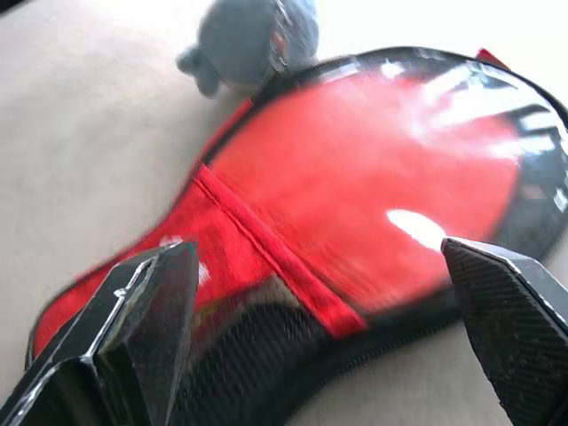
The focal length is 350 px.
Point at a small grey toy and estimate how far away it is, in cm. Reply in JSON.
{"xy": [275, 28], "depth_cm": 21.4}
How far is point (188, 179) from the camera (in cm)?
19.1
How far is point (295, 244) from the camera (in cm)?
14.7
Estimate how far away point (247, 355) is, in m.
0.13
